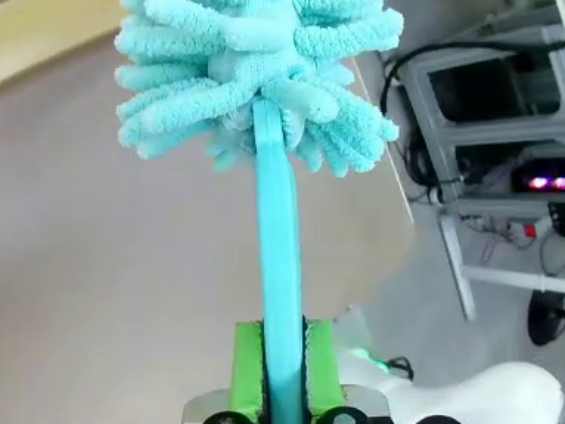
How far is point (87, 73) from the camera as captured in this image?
19.51 inches

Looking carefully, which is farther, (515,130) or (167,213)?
(515,130)

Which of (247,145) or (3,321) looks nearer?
(247,145)

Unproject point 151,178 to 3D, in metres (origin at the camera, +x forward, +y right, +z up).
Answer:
(0.537, -0.135, 0.035)

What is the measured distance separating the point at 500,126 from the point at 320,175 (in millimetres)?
1186

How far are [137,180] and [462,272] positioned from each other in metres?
1.857

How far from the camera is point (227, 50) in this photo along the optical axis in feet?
0.448

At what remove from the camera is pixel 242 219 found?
59.8cm

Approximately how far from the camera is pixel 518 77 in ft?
6.629

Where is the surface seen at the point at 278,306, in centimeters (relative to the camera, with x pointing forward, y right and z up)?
(12.8, -0.1, -2.3)

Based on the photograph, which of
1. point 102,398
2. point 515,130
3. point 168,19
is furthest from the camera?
point 515,130

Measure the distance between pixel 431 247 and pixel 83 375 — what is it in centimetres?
174.4

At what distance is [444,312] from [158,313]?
5.879 feet

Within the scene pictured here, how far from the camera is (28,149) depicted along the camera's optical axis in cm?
47.0

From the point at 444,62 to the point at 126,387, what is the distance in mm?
1577

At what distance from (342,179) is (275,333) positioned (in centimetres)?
55.1

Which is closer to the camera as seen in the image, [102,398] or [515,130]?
[102,398]

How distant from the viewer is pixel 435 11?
2096 mm

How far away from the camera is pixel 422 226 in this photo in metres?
2.025

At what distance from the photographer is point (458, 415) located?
567 mm

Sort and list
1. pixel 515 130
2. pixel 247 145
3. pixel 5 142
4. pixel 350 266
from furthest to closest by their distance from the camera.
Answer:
pixel 515 130
pixel 350 266
pixel 5 142
pixel 247 145

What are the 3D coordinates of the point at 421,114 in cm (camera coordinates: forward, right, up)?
(184.8, 49.4, 34.9)

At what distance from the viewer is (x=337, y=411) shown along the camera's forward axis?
114 millimetres
